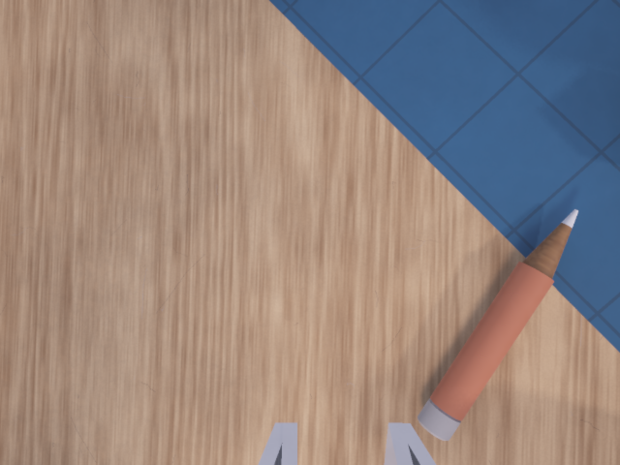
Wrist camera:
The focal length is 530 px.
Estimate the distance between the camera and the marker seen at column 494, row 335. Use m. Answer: 0.224 meters.
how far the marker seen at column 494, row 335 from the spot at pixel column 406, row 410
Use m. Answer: 0.055 meters.
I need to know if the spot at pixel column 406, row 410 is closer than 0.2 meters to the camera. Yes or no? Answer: No.
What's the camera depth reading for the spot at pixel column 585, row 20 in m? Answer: 0.237 meters.
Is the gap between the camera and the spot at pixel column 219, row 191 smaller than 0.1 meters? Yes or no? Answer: No.
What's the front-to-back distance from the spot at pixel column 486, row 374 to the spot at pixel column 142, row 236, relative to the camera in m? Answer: 0.040 meters.
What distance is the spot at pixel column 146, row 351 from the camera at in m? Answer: 0.264 meters.
